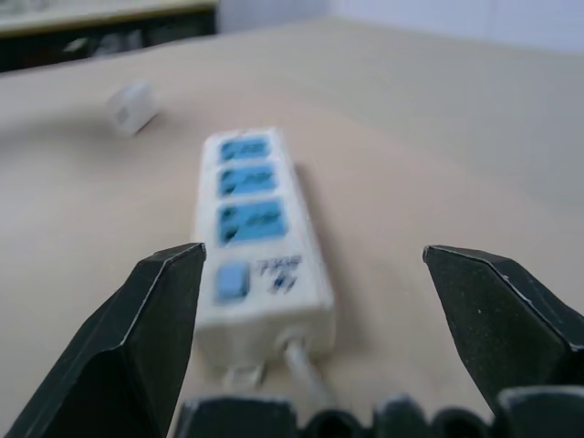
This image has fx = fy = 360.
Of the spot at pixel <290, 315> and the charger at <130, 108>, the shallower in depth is the spot at pixel <290, 315>.
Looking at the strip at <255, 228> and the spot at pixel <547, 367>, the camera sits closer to the spot at pixel <547, 367>.
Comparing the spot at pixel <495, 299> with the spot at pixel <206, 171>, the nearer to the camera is the spot at pixel <495, 299>.
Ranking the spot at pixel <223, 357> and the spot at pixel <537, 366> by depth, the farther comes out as the spot at pixel <223, 357>.
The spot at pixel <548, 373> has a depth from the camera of sixty millimetres.
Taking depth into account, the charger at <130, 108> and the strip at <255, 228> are two hundred forty-six millimetres apart.
